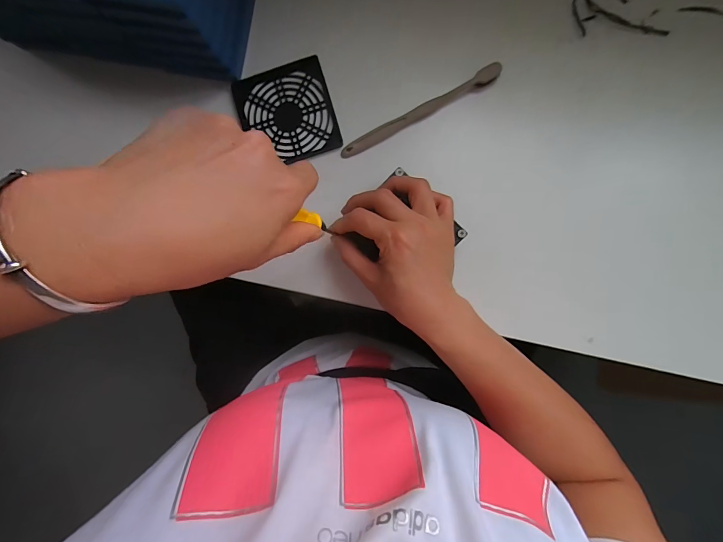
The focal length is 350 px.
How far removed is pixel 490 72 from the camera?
34.5 cm

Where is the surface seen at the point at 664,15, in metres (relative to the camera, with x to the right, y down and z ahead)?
(0.296, -0.249, 0.342)

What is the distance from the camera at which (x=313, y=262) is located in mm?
368

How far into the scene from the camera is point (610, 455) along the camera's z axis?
0.984ft

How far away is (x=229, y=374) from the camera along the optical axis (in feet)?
1.976

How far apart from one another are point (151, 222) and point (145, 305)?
148.5cm

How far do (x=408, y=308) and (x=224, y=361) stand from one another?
43.8 cm

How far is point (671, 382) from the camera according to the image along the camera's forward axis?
1.265 meters

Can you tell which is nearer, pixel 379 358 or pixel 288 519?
pixel 288 519

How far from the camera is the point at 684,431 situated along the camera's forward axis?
1255 mm

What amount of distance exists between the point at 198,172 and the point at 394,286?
0.172 metres

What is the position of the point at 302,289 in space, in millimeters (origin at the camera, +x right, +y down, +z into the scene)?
(-63, 20, 371)

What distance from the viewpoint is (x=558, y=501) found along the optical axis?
0.758 ft

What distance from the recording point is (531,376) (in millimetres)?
306

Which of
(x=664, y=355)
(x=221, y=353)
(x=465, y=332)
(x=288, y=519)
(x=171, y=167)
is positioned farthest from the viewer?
(x=664, y=355)

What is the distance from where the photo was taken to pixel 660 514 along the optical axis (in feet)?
4.156

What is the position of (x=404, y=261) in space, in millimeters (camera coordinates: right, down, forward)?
(34, -7, 279)

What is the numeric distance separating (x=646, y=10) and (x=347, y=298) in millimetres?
409

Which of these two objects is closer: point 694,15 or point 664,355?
point 694,15

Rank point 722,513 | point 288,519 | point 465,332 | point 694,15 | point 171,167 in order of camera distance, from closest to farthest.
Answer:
point 171,167, point 288,519, point 465,332, point 694,15, point 722,513

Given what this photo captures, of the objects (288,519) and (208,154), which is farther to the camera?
(288,519)

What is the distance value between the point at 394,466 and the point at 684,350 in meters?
0.859
